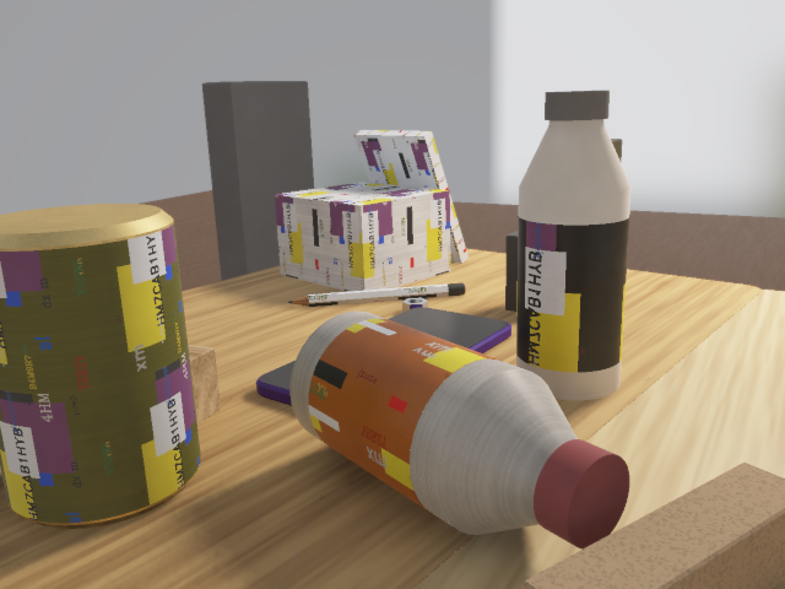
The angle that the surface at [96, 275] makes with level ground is 90 degrees.
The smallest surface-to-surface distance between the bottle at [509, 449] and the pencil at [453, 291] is 7.9 inches.
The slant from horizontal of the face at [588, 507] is 90 degrees.
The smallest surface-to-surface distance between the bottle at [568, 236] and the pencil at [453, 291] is 5.7 inches.
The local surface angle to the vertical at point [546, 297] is 0 degrees.
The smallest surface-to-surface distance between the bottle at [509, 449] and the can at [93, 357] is 1.5 inches.
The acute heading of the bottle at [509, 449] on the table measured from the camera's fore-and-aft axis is 37 degrees.
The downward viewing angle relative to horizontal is 16 degrees.
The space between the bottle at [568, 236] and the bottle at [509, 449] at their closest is 2.7 inches.
